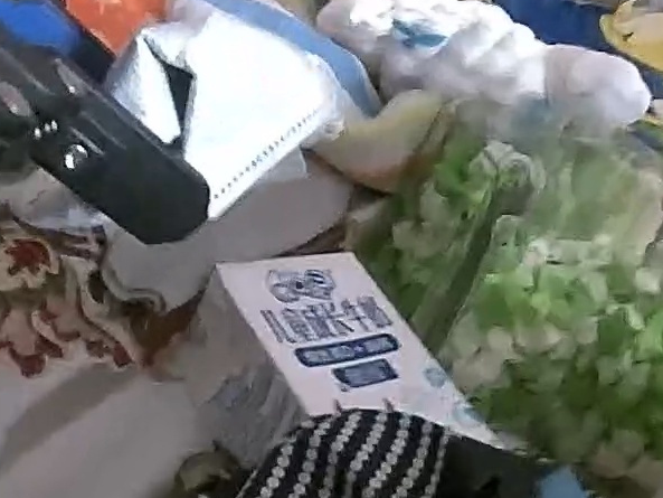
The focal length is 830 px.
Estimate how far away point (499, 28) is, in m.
0.257
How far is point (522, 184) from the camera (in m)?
0.276
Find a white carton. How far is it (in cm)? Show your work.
Pixel: (297, 338)
Edge pixels: (183, 369), (423, 346)
Size in the image = √((423 - 183)² + (369 - 346)²) = 241 px
Real size ≈ 6.7 cm
Distance = focal length · real size / size in the image = 830 · 6.7 / 241 = 23.1 cm
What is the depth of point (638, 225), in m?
0.291
